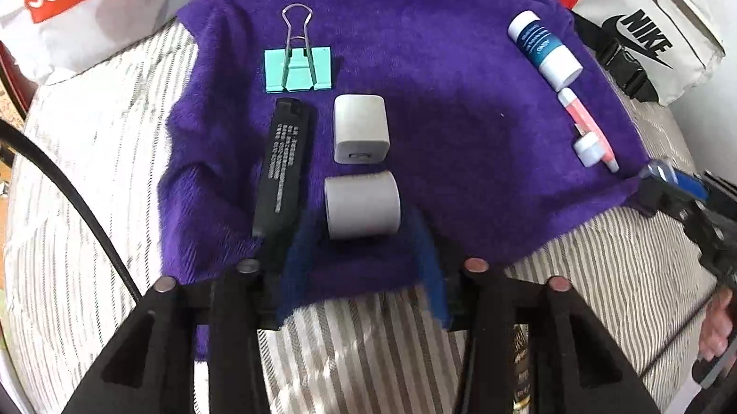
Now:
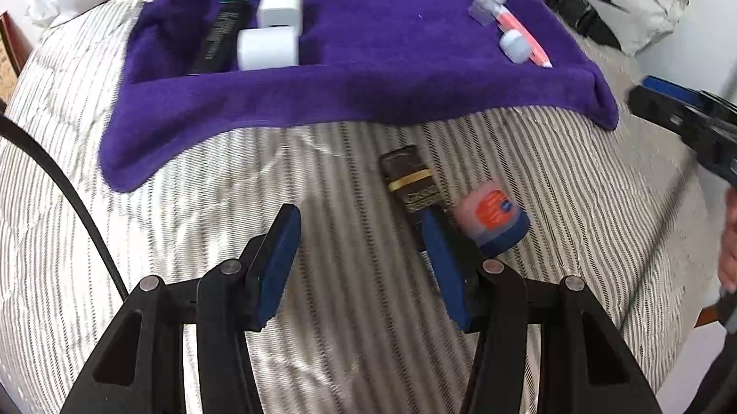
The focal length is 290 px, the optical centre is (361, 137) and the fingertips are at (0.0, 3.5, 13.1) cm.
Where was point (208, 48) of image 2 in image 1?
[274, 192]
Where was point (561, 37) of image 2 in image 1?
[626, 130]
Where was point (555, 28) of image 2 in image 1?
[622, 118]
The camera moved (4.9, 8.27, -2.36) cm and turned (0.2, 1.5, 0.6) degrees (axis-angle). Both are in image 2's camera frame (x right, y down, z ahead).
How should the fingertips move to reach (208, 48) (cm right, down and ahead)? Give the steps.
In image 1: (274, 192)
Lens distortion: too large to triangulate
Estimated depth: about 15.6 cm
Right of the camera: about -9.5 cm
Down from the camera: about -5.5 cm
Offset = (right, down, depth) - fingertips = (-9.5, -5.5, 15.6) - (0.0, 3.5, 13.1) = (-9.5, -9.0, 2.5) cm
Between the fingers? no
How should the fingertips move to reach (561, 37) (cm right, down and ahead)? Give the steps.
In image 1: (626, 130)
Lens distortion: too large to triangulate
Estimated depth: about 20.9 cm
Right of the camera: about 18.4 cm
Down from the camera: about -9.2 cm
Offset = (right, down, depth) - fingertips = (18.4, -9.2, 20.9) - (0.0, 3.5, 13.1) = (18.4, -12.7, 7.8) cm
Between the fingers? no
